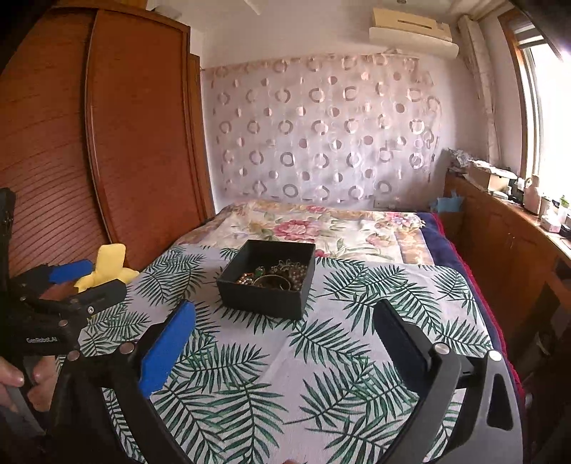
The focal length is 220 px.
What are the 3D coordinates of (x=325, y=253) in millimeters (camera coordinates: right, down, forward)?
(186, 57, 975)

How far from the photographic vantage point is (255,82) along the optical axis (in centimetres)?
172.8

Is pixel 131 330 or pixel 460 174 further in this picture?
pixel 460 174

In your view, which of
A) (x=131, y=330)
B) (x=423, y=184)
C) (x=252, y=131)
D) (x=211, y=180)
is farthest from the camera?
(x=211, y=180)

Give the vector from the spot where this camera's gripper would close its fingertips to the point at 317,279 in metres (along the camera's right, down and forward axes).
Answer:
(0.058, 0.032, 0.252)

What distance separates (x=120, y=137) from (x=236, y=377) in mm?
1049

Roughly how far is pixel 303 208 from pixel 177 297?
4.010 ft

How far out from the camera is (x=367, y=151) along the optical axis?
1809 millimetres

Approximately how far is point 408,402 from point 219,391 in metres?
0.22

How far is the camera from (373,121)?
65.26 inches

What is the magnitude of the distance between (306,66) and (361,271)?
203.8cm

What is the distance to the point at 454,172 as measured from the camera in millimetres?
1518

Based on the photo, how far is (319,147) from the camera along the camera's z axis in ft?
6.28

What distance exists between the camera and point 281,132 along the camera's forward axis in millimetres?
1926

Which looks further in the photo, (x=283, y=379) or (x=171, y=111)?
(x=171, y=111)

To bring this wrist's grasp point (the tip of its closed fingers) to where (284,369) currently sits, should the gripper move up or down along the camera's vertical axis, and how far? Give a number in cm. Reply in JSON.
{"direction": "down", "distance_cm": 11.7}

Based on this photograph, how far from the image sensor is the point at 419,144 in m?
1.60

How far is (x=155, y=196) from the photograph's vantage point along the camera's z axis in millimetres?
1005

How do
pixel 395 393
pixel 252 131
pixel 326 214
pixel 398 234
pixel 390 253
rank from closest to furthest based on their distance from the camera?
pixel 395 393 → pixel 390 253 → pixel 398 234 → pixel 326 214 → pixel 252 131

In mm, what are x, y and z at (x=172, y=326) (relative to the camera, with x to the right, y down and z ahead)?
(-50, 38, 84)

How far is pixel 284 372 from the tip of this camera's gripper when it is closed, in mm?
155

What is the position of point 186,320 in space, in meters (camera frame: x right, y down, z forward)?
(-0.049, 0.040, 0.097)

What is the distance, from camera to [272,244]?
0.40 metres

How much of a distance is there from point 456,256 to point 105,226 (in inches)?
63.90

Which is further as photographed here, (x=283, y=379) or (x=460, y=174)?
(x=460, y=174)

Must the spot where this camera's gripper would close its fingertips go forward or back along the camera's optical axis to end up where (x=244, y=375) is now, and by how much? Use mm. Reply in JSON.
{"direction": "forward", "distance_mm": 96}

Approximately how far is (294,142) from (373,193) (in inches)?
35.76
